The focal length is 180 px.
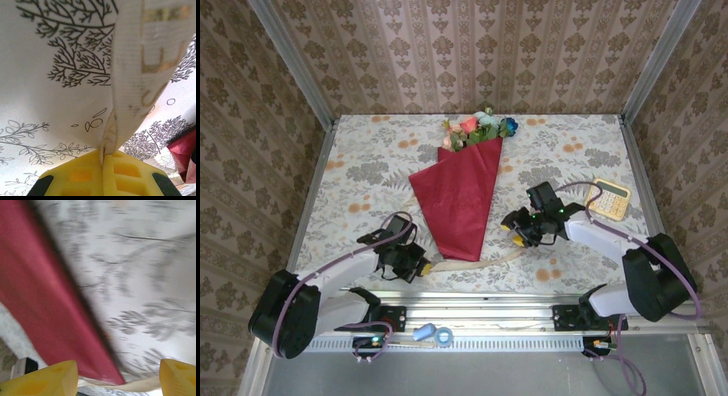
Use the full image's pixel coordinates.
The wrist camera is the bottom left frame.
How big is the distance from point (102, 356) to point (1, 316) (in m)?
0.365

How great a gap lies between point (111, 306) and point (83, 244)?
0.190ft

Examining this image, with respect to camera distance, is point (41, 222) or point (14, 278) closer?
point (41, 222)

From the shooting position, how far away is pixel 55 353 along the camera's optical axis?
27.1 centimetres

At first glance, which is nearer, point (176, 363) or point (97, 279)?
point (176, 363)

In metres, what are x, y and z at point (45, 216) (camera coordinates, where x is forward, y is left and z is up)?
(0.155, 0.045, 0.069)

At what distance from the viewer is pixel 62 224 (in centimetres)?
14.6

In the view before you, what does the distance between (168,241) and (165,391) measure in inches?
3.16

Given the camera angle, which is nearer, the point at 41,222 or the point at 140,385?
the point at 41,222

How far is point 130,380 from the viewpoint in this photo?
212 millimetres

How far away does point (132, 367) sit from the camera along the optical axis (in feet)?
0.634

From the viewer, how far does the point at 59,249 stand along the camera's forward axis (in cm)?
16.5

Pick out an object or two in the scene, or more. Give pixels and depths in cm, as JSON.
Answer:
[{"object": "red paper", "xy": [30, 283], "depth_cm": 19.5}]

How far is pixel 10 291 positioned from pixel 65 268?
4.74 inches

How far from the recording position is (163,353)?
0.147 meters

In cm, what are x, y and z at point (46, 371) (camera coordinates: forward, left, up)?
(7.9, 2.3, -3.2)

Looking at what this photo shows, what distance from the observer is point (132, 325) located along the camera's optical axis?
15.4 cm

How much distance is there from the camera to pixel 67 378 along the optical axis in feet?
0.257
